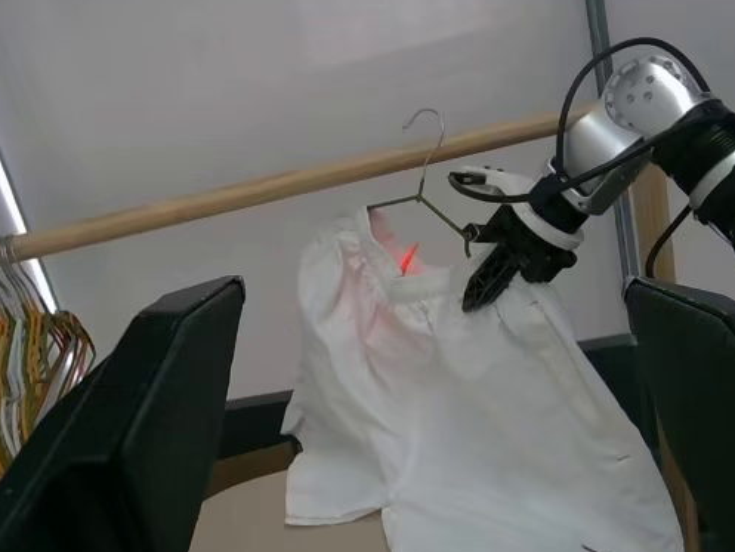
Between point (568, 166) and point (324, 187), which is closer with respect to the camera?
point (568, 166)

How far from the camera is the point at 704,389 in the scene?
0.271ft

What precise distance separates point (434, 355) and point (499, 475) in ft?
0.41

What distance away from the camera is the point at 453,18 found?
901mm

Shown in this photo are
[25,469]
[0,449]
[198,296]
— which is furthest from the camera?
[0,449]

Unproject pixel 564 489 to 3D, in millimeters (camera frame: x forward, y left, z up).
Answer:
(509, -171, -186)

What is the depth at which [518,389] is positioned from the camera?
1.705ft

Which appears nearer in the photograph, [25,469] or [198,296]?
[25,469]

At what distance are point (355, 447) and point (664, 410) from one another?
52.4 cm

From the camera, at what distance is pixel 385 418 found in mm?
576

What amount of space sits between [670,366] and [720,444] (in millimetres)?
16

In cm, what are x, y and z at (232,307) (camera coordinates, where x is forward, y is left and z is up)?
(9.9, 2.3, -0.5)

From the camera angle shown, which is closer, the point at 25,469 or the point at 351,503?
the point at 25,469

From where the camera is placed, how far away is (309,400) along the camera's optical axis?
2.028 feet

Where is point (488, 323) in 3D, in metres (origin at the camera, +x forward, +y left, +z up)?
(0.519, -0.107, -0.042)

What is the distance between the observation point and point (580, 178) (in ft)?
1.34

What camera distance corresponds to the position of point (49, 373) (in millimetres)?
625

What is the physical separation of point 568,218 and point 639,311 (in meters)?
0.36

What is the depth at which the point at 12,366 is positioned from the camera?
575 millimetres

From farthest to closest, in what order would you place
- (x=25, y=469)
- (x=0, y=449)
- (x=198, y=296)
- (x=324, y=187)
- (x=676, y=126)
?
1. (x=324, y=187)
2. (x=0, y=449)
3. (x=676, y=126)
4. (x=198, y=296)
5. (x=25, y=469)

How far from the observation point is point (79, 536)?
64mm

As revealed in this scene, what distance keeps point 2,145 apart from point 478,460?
0.96 m

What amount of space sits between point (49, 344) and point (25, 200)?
1.582 ft
